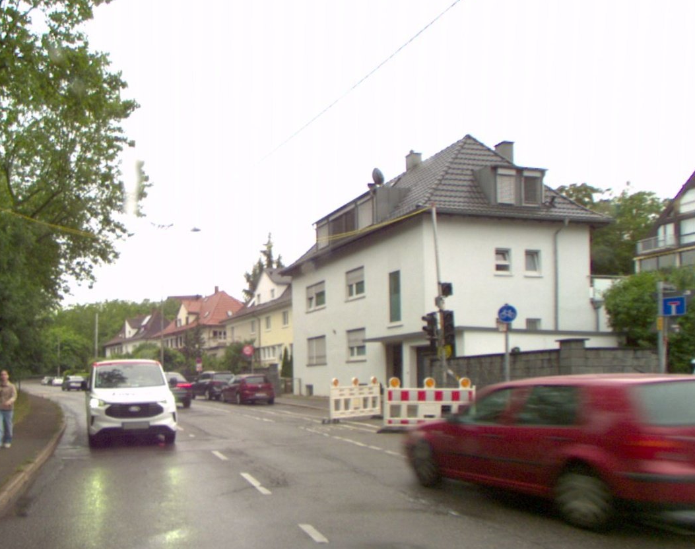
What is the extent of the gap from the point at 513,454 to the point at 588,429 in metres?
0.90

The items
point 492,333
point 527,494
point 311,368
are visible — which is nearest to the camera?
point 527,494

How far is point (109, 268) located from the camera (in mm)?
26331

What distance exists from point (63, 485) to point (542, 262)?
80.0 ft

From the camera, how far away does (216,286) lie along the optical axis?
77385 mm

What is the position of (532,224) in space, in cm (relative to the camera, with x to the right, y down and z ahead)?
(697, -184, 2890)

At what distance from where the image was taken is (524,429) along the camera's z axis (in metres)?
6.85

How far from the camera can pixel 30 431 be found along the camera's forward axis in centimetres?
1431

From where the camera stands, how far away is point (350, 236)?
104ft

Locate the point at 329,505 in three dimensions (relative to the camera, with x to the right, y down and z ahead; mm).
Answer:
(-217, 2865, 7476)

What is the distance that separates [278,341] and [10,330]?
3507cm

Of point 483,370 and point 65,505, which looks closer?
point 65,505

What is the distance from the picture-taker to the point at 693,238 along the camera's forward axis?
65.1 m

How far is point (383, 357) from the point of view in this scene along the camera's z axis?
2828 centimetres

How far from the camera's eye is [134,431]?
1161 cm

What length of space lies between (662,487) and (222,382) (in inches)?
1120

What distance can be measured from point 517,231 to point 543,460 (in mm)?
22727

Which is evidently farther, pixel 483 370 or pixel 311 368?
pixel 311 368

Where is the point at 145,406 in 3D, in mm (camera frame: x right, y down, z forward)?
(-4166, 2680, 11797)

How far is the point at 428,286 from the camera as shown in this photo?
26.1 m

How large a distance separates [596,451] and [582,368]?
10.7 m

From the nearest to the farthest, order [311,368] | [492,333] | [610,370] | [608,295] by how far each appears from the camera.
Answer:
[610,370], [492,333], [608,295], [311,368]

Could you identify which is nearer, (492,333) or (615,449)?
(615,449)
